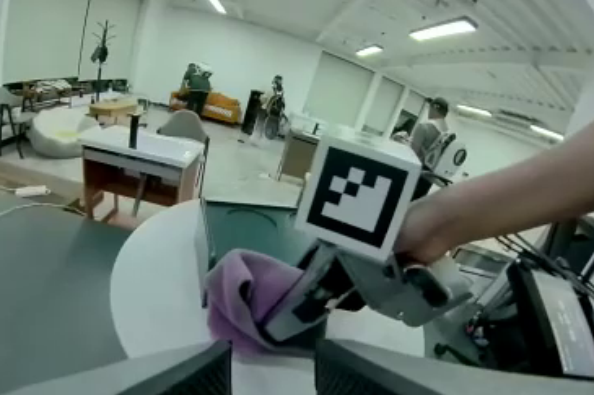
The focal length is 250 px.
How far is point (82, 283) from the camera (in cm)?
91.6
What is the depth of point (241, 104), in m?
5.708
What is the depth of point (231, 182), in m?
3.073
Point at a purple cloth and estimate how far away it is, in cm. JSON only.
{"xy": [246, 283], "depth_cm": 21.4}
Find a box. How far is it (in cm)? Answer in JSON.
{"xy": [362, 182], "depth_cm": 14.6}
